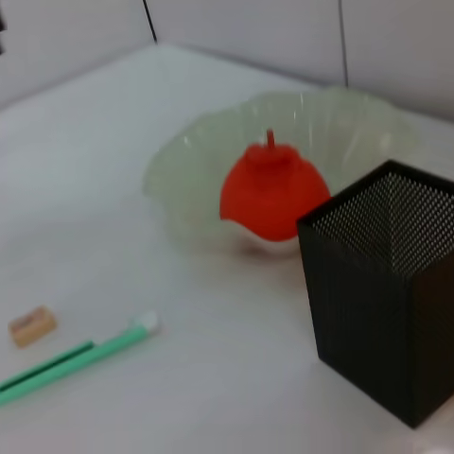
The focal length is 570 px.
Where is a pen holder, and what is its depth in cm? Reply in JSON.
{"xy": [397, 294], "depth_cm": 25.4}
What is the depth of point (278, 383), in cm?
35.0
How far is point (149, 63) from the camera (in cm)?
86.9
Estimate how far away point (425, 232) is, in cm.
32.2
